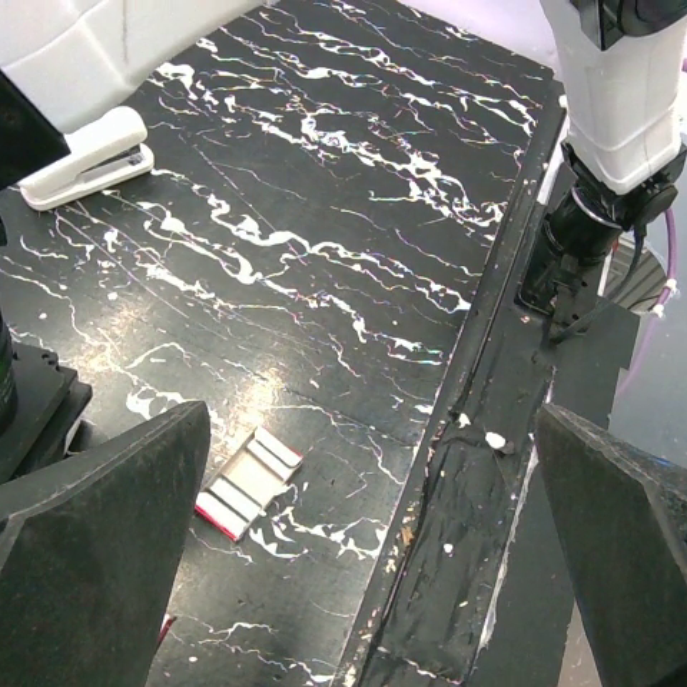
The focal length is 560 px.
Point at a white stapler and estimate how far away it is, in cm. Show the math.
Location: (82, 158)
Endpoints: (17, 184), (147, 134)
Apparent size = √((147 − 17)² + (184 − 134)²) = 139 px
True size ≈ 10.3 cm
Depth = focal length × true size ÷ apparent size = 560 × 10.3 ÷ 139 = 41.5 cm
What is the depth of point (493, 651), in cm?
36.2
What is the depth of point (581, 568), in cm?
11.7
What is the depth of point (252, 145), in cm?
51.9
